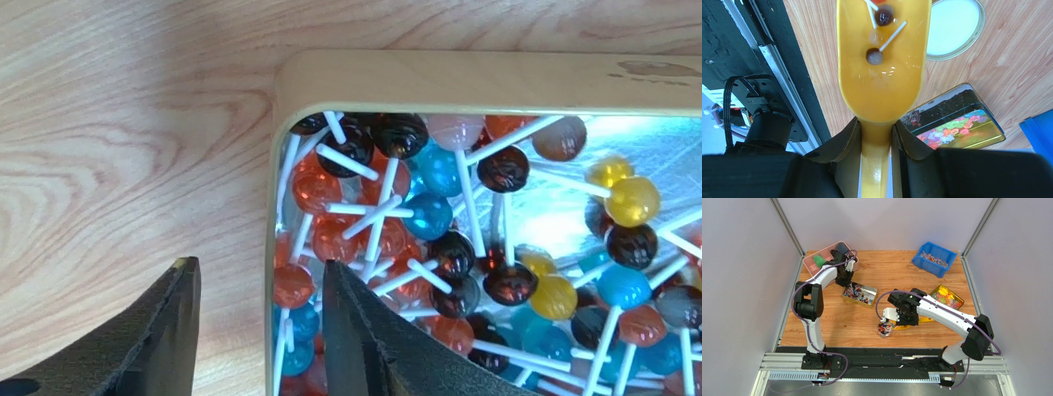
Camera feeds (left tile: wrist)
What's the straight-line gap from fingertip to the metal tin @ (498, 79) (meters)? Distance from the claw tips to the metal tin @ (498, 79) is estimated at 0.072 m.
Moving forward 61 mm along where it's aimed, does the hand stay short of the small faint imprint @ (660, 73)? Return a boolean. False
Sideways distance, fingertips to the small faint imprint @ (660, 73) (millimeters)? The side-to-side move that centers the gripper on the small faint imprint @ (660, 73) is 97 mm to the right.
